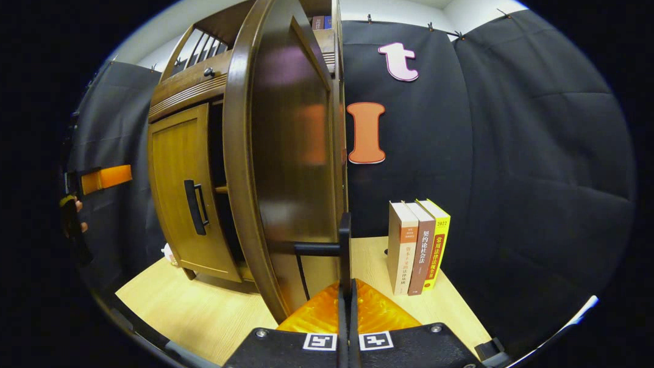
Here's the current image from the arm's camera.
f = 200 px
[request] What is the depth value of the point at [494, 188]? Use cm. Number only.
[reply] 66
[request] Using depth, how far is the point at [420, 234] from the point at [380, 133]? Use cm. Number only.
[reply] 59
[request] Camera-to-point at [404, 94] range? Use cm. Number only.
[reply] 79
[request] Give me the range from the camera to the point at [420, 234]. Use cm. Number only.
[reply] 40
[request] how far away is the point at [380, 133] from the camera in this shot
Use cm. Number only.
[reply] 84
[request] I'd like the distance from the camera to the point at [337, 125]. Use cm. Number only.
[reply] 34
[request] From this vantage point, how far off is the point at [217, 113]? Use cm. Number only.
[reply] 38
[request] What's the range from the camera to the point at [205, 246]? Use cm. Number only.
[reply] 43
